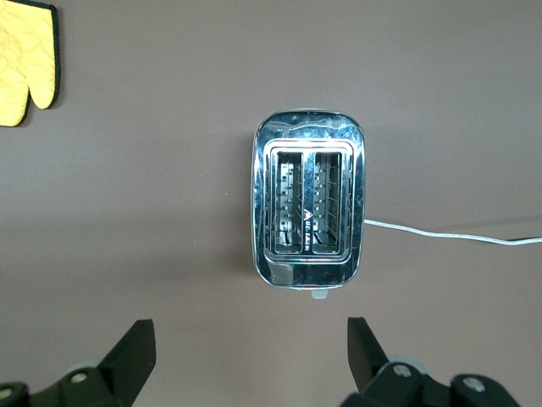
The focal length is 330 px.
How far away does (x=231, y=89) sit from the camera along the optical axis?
0.612 meters

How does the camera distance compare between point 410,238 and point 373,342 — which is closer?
point 373,342

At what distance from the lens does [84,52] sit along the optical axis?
606 mm

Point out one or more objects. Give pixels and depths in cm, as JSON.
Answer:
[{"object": "toaster", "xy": [308, 198], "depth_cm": 44.7}]

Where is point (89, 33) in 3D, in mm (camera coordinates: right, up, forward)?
(-341, 318, 603)

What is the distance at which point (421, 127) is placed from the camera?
0.615 metres

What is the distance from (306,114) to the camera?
1.438 feet

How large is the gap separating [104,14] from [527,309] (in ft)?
3.269

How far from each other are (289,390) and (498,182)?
58.9cm

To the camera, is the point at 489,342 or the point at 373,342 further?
the point at 489,342

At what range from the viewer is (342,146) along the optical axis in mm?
439

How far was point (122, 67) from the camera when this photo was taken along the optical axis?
1.998 ft

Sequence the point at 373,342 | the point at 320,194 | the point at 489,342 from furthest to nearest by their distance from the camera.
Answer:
1. the point at 489,342
2. the point at 320,194
3. the point at 373,342

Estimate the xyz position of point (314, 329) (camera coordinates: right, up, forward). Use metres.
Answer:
(0.084, -0.252, 0.662)

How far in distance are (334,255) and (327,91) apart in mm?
322

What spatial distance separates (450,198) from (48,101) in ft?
2.556

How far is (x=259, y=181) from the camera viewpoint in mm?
449

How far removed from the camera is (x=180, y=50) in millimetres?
605
